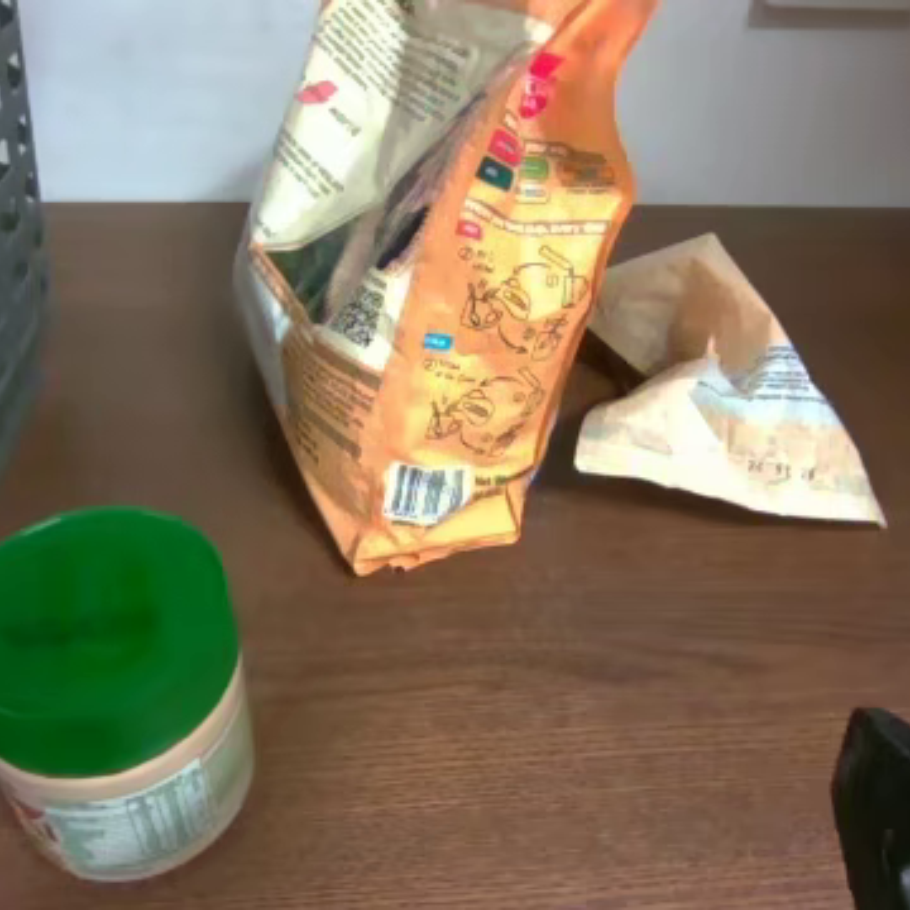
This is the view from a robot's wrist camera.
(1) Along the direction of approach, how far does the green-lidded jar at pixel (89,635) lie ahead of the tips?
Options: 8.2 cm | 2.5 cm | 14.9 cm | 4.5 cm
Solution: 8.2 cm
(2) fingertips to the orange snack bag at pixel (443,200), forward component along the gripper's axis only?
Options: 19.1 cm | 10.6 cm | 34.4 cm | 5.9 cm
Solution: 19.1 cm
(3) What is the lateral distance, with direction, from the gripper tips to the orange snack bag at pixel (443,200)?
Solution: right 0.7 cm
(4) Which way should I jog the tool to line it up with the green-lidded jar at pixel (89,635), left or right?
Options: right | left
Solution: left
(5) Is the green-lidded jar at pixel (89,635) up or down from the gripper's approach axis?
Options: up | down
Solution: down
